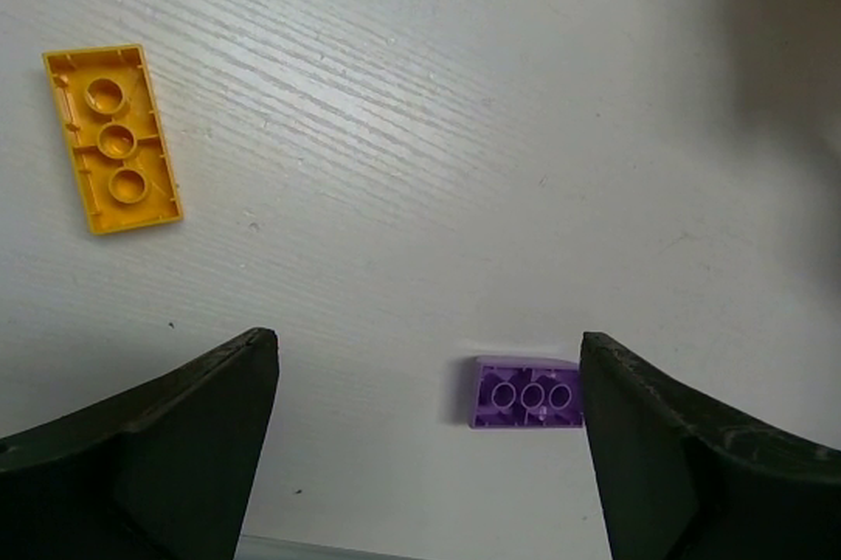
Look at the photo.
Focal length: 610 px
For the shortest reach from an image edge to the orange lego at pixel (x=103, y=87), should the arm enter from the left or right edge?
left

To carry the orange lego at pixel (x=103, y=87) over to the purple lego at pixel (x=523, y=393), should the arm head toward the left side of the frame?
no

